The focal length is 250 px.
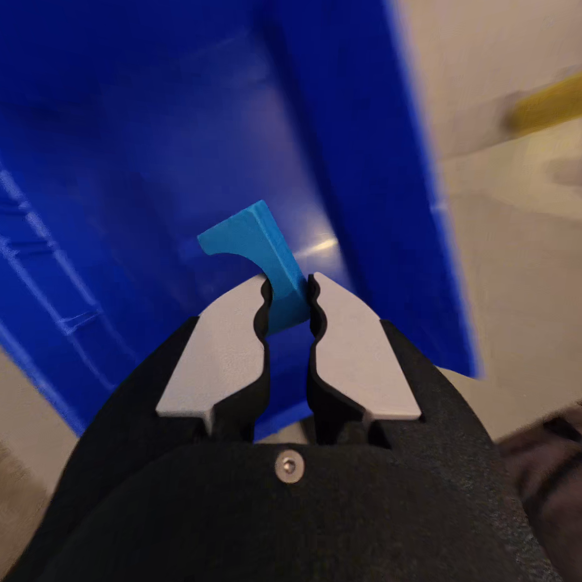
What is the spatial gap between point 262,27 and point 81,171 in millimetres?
168

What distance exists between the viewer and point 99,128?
0.182 meters

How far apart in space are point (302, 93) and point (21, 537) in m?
1.860

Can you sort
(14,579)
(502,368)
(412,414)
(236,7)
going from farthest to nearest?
(502,368) → (236,7) → (412,414) → (14,579)

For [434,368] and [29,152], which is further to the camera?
[29,152]

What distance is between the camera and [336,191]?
0.684 feet

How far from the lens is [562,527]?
0.317 m

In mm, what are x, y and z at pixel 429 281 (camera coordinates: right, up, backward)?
(87, 5, -155)

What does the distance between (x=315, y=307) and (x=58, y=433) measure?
0.936ft

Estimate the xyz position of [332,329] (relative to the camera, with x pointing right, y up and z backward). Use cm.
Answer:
(1.5, -1.4, -8.9)

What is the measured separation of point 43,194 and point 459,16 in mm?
330

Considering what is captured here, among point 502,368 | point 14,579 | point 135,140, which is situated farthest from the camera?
point 502,368

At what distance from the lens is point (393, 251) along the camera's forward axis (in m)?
0.176

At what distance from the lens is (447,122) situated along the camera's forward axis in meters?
0.215

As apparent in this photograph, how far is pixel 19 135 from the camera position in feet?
0.528

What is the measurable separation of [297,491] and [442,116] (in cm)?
28.2

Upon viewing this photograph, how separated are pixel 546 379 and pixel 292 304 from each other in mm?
376

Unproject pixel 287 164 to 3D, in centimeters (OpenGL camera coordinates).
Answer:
(-0.2, 10.3, -20.5)

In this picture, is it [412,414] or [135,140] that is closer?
[412,414]

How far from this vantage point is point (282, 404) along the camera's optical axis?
0.692ft

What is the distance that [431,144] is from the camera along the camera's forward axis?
218 mm

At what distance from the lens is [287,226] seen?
21.7 centimetres

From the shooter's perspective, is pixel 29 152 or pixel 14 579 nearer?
pixel 14 579
